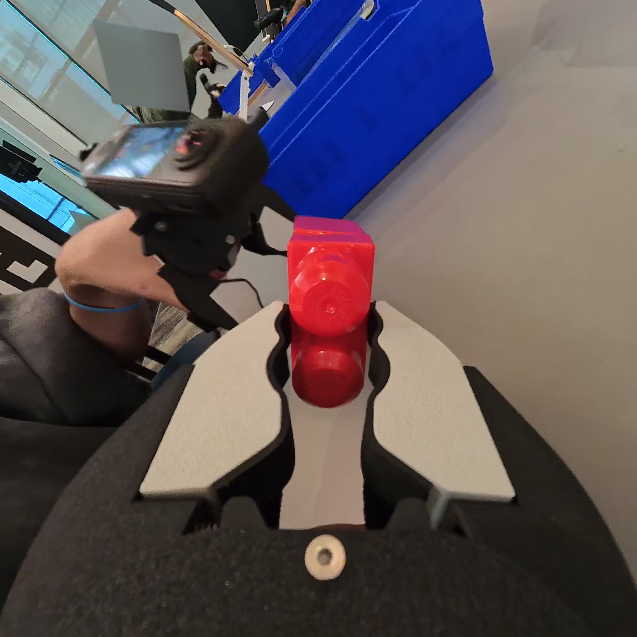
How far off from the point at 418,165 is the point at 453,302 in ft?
0.652

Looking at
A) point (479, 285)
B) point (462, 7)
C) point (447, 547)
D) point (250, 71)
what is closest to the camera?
point (447, 547)

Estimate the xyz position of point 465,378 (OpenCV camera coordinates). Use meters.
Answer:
(0.040, 0.017, 0.086)

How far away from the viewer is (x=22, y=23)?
373.2 centimetres

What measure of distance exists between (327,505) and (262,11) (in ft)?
8.494

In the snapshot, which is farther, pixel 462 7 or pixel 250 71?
pixel 250 71

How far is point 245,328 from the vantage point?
0.109 metres

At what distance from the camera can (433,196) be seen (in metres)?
0.302

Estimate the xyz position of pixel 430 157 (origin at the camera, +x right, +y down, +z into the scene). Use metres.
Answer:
(0.118, -0.167, 0.344)

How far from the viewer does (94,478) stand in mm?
64

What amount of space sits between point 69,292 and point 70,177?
5.250 metres

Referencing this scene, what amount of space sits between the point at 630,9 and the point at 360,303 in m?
0.373

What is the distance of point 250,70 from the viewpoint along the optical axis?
1.062 meters

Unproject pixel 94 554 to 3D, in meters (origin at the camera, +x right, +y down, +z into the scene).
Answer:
(-0.036, 0.038, 0.053)

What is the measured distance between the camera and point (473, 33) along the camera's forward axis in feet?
1.053

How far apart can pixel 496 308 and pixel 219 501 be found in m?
0.190

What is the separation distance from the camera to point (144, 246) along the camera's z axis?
20.1cm

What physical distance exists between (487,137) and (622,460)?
281 millimetres

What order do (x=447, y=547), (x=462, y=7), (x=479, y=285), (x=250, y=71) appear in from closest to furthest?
1. (x=447, y=547)
2. (x=479, y=285)
3. (x=462, y=7)
4. (x=250, y=71)

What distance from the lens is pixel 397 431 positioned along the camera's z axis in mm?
72

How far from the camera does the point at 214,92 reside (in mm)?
1879

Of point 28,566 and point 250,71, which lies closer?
point 28,566

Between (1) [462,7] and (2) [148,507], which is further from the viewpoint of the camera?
(1) [462,7]
